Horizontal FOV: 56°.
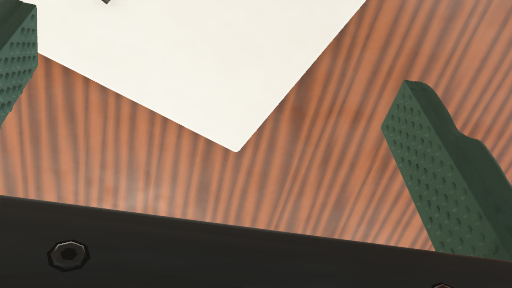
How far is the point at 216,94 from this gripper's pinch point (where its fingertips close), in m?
0.327

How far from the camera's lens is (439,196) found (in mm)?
126

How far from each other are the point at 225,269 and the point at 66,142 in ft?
1.620

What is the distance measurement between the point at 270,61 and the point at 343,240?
0.396 m

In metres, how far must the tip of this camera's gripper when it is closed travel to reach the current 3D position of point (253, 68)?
0.313

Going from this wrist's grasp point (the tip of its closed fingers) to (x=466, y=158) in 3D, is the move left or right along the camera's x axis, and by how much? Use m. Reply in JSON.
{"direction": "right", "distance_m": 0.063}

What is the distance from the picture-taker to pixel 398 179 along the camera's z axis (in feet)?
1.886

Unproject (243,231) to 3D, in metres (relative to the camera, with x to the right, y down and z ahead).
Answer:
(-0.002, 0.012, 0.068)

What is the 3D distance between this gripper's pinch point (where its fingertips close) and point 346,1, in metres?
0.306

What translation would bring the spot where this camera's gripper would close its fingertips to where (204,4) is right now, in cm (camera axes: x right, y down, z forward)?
(-3.6, -9.8, 26.8)

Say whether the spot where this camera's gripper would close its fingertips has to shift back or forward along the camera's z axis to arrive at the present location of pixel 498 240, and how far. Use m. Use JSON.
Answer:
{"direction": "back", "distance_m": 0.048}

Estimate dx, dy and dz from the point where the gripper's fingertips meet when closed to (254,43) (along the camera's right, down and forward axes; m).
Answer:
(0.008, -0.070, 0.293)

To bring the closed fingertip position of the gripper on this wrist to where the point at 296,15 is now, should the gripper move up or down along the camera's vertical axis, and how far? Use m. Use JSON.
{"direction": "up", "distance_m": 0.092}

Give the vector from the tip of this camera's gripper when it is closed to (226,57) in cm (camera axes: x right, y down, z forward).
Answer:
(-1.8, -5.8, 30.0)

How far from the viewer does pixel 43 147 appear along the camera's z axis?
0.516 meters

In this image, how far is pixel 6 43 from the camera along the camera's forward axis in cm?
11.5

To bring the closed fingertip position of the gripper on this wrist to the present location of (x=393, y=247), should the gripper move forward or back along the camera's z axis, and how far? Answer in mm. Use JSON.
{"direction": "back", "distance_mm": 78}

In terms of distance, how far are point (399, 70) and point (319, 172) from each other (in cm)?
14.8

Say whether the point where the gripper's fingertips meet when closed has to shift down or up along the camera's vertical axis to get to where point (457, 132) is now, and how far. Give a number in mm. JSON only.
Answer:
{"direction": "down", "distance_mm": 19}

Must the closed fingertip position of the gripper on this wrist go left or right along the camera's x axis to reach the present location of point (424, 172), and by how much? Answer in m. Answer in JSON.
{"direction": "right", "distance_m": 0.055}
